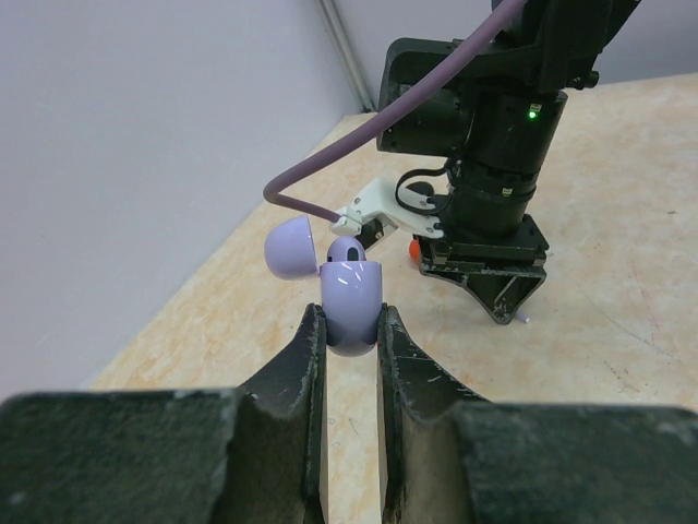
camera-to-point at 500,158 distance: 11.2in.
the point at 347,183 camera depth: 28.1in.
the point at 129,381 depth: 22.1in.
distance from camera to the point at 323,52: 33.8in.
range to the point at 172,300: 26.2in.
